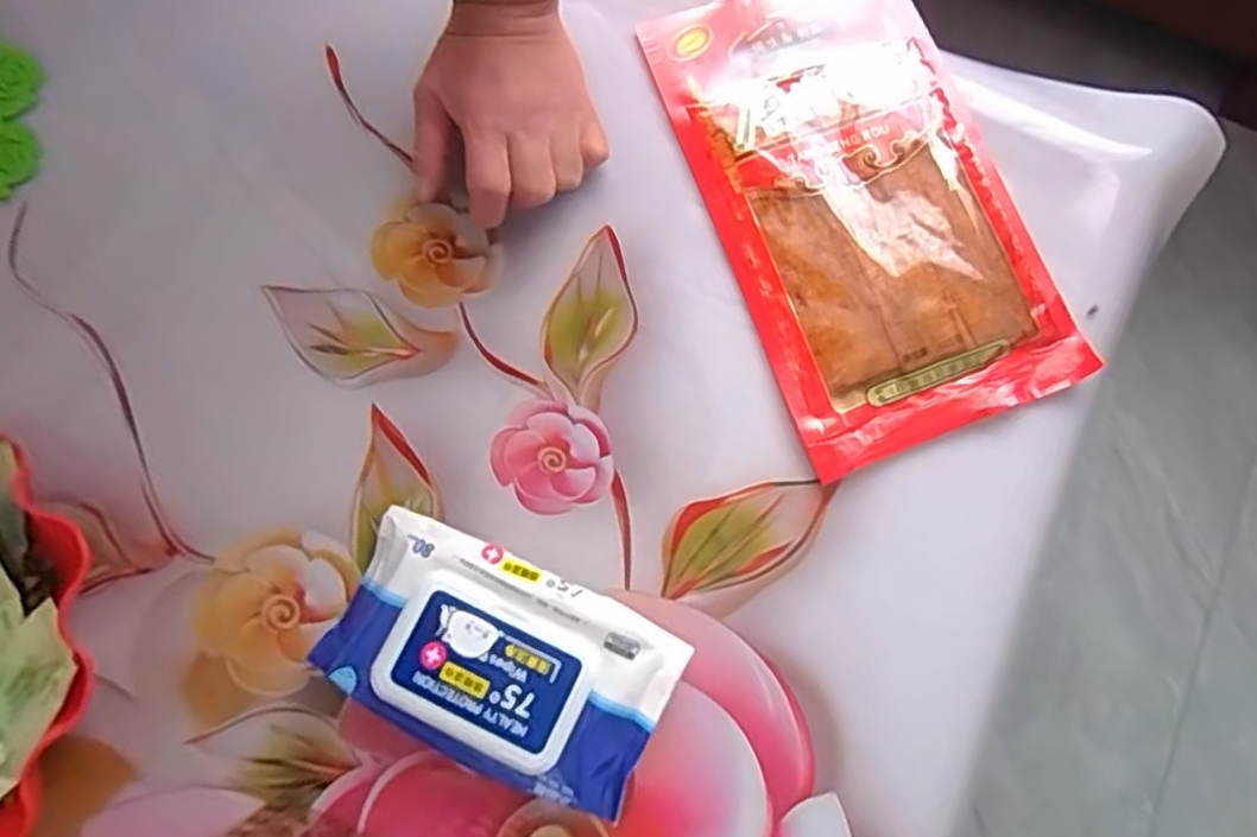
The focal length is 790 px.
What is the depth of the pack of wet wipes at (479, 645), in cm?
37.9
